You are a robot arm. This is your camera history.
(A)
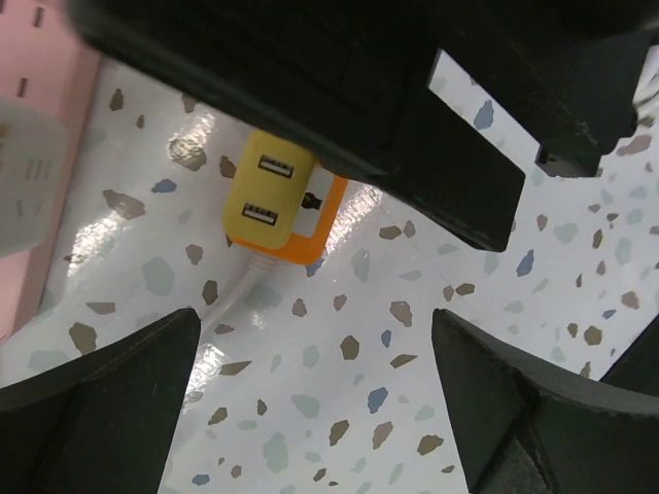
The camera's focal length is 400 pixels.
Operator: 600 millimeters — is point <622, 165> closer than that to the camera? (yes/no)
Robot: Yes.
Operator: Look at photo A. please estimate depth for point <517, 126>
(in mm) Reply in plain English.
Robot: Roughly 251 millimeters from the viewpoint.
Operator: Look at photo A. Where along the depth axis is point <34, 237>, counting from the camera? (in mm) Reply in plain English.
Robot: Roughly 171 millimeters.
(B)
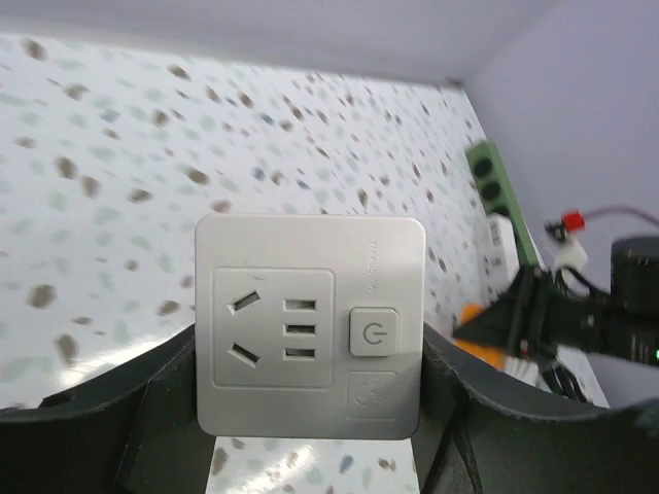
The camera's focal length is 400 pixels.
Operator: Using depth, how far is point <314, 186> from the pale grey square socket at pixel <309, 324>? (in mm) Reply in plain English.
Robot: That's roughly 402 millimeters.
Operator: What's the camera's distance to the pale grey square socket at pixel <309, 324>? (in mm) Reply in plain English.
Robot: Looks like 103 millimeters.
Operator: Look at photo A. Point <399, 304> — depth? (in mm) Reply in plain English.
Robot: About 252 millimeters from the camera.
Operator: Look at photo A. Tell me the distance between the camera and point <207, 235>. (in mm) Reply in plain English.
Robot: Approximately 215 millimeters.
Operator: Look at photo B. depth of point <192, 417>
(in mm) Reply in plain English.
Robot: It's roughly 103 millimeters from the lens.
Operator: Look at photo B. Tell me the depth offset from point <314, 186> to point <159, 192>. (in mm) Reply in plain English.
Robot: Around -115 millimeters, I think.
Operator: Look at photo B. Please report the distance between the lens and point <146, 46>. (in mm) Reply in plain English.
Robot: Point <146, 46> sits about 425 millimeters away.
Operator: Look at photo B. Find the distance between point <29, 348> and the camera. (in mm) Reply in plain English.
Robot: Around 283 millimeters.
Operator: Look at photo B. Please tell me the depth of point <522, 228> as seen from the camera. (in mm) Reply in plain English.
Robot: 665 millimeters from the camera.
